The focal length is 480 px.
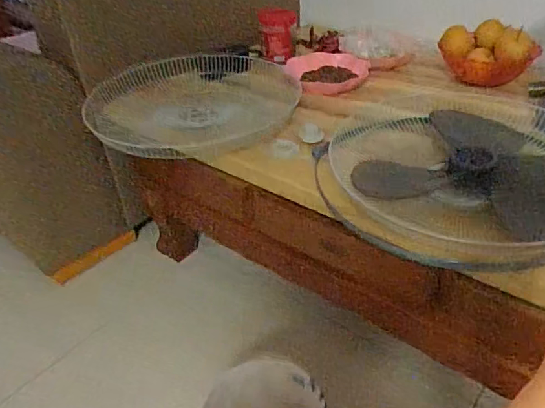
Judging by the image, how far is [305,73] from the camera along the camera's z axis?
3.863 feet

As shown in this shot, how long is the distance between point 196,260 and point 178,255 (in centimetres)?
6.6

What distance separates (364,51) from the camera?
1199mm

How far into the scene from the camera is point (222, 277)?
1510mm

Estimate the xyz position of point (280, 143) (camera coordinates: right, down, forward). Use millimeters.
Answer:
(16, -114, 901)

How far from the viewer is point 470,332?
746 millimetres

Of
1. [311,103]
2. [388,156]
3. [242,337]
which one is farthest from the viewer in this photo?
[242,337]

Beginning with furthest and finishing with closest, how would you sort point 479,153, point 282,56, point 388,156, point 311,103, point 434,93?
1. point 282,56
2. point 434,93
3. point 311,103
4. point 388,156
5. point 479,153

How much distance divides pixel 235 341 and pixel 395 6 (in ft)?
4.366

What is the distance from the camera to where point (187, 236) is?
142.3cm

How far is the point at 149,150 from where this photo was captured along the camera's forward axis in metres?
1.024

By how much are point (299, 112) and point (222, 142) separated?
17.5cm

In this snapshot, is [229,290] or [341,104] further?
[229,290]

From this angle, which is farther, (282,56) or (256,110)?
(282,56)

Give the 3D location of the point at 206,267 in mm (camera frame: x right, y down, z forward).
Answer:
(-206, 199, 1503)

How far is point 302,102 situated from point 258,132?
4.58 inches

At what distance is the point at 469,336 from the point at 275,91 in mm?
710

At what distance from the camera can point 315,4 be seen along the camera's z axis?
5.572 feet

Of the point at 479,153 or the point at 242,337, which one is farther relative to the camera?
the point at 242,337

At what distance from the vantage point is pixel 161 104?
3.641 ft

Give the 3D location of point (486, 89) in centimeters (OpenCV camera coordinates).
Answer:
(51.1, -27.5, 110.9)

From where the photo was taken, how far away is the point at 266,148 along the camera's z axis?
3.295 feet

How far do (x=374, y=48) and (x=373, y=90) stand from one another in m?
0.174
